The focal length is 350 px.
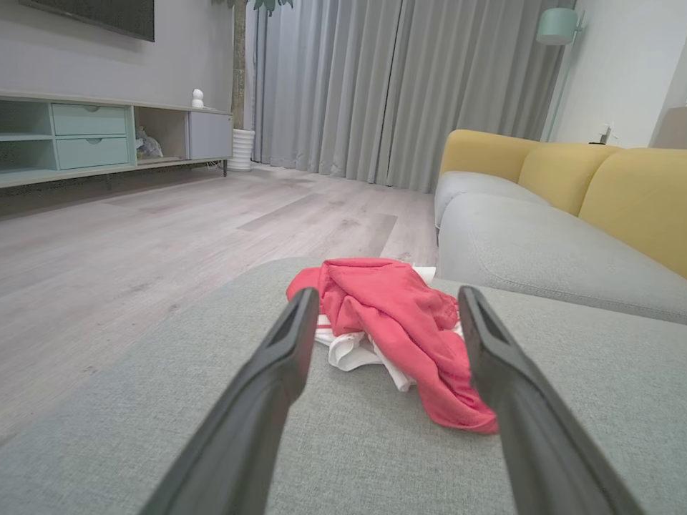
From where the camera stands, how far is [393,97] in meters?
3.499

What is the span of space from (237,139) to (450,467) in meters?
3.316

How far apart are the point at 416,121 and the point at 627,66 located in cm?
191.2

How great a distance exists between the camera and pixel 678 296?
618 millimetres

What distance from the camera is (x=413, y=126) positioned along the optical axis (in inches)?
139.35

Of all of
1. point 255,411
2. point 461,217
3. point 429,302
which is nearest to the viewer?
point 255,411

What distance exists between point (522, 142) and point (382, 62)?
164.0 cm

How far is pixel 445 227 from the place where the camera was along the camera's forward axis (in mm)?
1405

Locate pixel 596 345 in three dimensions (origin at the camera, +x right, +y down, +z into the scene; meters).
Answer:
(0.271, 0.094, 0.339)

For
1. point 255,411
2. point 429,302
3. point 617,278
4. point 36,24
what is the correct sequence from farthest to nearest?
point 36,24 > point 617,278 > point 429,302 > point 255,411

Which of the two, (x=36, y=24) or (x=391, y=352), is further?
(x=36, y=24)

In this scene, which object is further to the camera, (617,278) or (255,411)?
(617,278)

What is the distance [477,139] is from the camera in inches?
105.67

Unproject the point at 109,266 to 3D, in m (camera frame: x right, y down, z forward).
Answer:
(-0.798, 0.032, 1.285)

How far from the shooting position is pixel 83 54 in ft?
6.712

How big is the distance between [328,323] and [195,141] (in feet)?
8.418

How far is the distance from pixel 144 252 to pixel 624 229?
5.822 feet

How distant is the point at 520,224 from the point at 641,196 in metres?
0.517

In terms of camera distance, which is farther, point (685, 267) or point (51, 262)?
point (51, 262)

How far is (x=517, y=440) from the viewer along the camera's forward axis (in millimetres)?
65

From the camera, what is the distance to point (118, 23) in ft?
6.935

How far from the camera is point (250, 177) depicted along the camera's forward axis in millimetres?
3144

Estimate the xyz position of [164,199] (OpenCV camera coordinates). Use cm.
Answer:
(-102.8, -33.6, 216.4)
